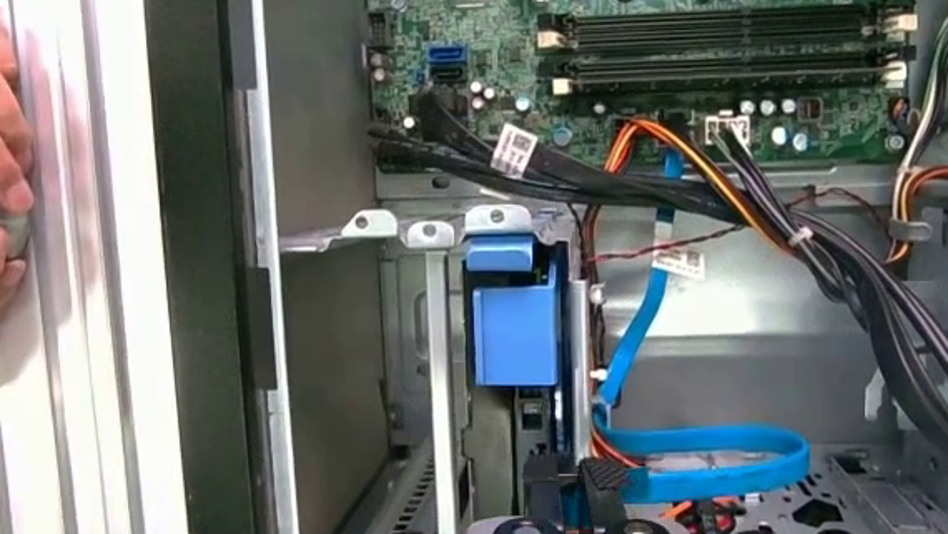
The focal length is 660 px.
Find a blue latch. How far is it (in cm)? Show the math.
Pixel: (516, 318)
Edge pixels: (513, 235), (513, 385)
Span in the image = 385 - 235 = 150 px
True span ≈ 4.0 cm
Distance = focal length × true span / span in the image = 660 × 4.0 / 150 = 17.6 cm
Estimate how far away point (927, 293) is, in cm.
26.0
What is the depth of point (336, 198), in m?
0.264
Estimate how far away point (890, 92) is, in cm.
29.5
